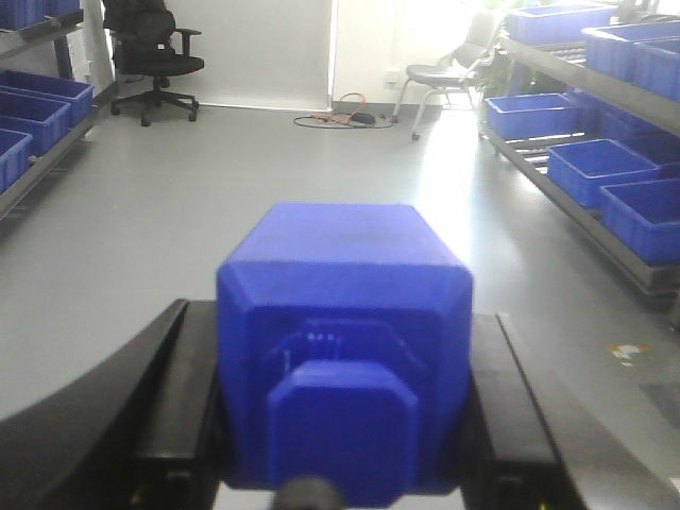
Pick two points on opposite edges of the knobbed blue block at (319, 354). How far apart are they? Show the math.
Physical size ≈ 4.0 cm
Edge pixels: (219, 352), (469, 357)
Size in pixels = sqrt((469 - 219)^2 + (357 - 352)^2) = 250 px
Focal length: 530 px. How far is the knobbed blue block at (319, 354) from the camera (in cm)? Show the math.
Distance = focal length * physical size / size in pixels = 530 * 4.0 / 250 = 8.5 cm
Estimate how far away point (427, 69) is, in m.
3.66
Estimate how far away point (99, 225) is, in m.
2.26
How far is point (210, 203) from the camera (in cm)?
251.8
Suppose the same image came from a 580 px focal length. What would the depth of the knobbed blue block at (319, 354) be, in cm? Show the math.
Distance = focal length * physical size / size in pixels = 580 * 4.0 / 250 = 9.3 cm
